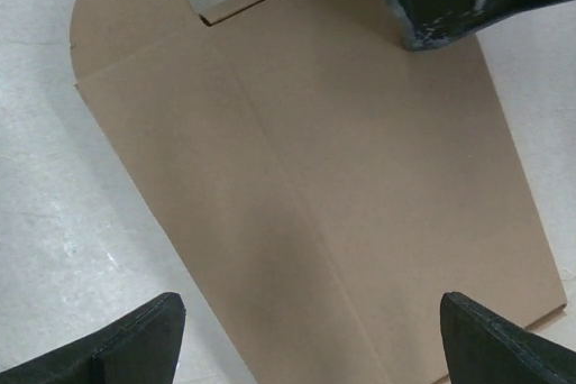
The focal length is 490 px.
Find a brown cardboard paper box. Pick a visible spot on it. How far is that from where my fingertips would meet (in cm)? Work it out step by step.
Where the fingertips would meet: at (310, 301), depth ≈ 15.0 cm
Brown cardboard paper box: at (314, 147), depth ≈ 18.5 cm
Forward = object depth - fingertip depth = 18.5 - 15.0 = 3.5 cm
Right of the fingertips ≈ 0.1 cm
Down from the fingertips ≈ -5.5 cm
Distance = √(forward² + right² + down²) = √(3.5² + 0.1² + (-5.5)²) = 6.5 cm
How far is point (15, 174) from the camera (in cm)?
21.0
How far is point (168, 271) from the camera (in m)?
0.234
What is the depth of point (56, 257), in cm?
22.2
